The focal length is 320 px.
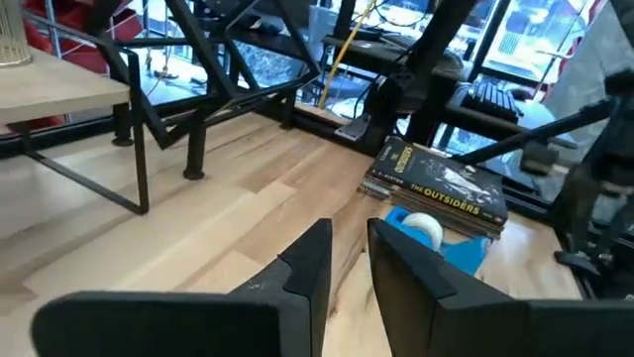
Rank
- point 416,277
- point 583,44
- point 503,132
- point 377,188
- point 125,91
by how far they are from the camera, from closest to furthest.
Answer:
point 416,277 < point 125,91 < point 377,188 < point 503,132 < point 583,44

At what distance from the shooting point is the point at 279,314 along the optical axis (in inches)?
1.37

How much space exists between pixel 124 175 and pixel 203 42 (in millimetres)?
216

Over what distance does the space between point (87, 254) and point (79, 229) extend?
44 mm

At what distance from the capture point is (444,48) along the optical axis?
0.543 meters

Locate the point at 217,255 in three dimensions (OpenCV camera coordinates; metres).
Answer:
(-0.113, 0.080, 0.354)

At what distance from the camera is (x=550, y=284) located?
43.6cm

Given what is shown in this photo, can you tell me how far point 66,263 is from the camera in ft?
0.996

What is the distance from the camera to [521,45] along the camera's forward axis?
2.478 metres

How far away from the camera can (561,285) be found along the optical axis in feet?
1.442

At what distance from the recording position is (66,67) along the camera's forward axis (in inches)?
11.97

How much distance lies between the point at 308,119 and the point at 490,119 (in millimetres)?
504

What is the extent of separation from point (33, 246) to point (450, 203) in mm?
511

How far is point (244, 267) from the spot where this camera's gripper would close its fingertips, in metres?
0.264

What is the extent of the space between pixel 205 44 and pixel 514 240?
1.764 feet

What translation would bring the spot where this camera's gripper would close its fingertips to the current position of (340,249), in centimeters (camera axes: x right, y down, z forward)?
(1.5, 6.4, 29.4)

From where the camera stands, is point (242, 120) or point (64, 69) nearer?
point (64, 69)

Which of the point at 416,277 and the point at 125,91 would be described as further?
the point at 125,91

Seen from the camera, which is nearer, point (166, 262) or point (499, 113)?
point (166, 262)

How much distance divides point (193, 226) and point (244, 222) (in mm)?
61

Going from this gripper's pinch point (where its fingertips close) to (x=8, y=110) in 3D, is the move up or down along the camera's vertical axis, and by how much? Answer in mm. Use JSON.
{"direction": "up", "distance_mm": 70}

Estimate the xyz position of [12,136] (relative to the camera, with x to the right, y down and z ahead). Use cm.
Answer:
(-41.6, -6.3, 42.9)

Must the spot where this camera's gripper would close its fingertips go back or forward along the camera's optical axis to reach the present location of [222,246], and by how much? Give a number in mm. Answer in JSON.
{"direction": "forward", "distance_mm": 257}

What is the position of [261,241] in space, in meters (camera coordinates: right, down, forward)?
(-0.071, 0.071, 0.387)

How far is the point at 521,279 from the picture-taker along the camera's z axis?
16.87 inches

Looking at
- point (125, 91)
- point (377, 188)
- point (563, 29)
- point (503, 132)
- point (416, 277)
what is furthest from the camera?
point (563, 29)

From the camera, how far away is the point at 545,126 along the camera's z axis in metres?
0.544
